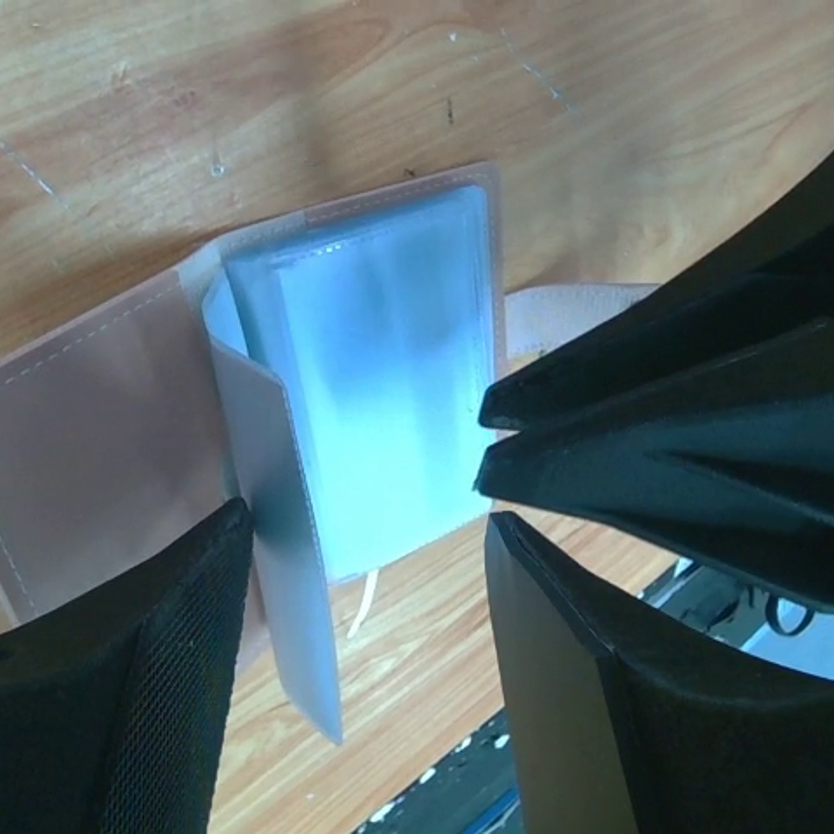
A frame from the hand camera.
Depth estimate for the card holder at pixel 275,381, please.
about 14.3 cm

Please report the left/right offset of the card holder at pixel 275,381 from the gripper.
1.8 cm left

